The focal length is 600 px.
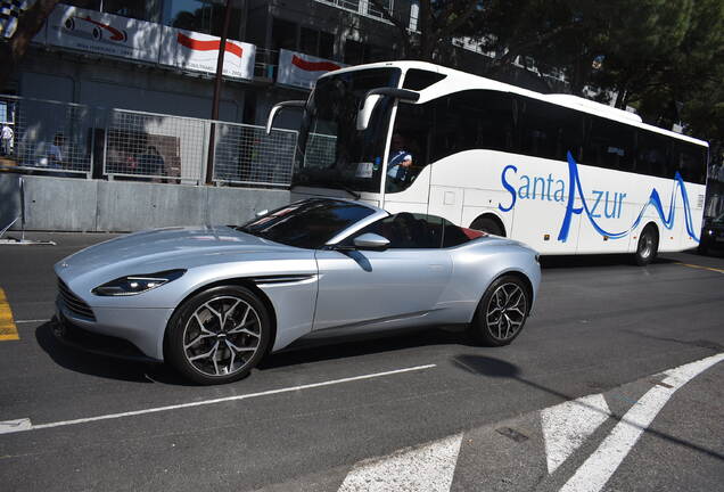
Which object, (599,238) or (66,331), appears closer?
(66,331)

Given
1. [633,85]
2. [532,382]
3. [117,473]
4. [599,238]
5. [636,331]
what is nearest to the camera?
[117,473]

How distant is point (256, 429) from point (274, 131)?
1186cm

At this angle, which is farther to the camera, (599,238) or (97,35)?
(97,35)

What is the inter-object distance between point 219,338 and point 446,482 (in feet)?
6.28

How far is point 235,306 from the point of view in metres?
4.33

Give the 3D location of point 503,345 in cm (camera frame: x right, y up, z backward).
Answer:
(146, -102, -620)

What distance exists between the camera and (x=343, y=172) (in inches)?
359

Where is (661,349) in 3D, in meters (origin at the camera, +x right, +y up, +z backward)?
(3.31, -1.14, -6.64)

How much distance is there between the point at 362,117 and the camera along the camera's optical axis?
7922 millimetres

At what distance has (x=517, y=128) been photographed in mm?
10922

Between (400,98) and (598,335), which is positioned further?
(400,98)

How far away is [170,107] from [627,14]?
16.9 meters

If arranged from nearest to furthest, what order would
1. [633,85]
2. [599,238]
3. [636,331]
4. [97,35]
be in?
[636,331], [599,238], [97,35], [633,85]

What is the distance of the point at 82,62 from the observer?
21.6m

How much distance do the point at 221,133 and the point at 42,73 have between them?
440 inches

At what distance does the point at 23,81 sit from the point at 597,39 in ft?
67.5

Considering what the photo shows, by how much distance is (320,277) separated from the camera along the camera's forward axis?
4668 millimetres

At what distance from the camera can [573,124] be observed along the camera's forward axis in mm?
12000

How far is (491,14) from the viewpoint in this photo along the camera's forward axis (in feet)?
74.4

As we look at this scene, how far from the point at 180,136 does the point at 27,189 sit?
132 inches

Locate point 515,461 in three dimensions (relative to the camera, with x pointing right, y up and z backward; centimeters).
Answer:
(91, -128, -357)

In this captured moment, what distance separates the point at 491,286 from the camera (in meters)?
5.92
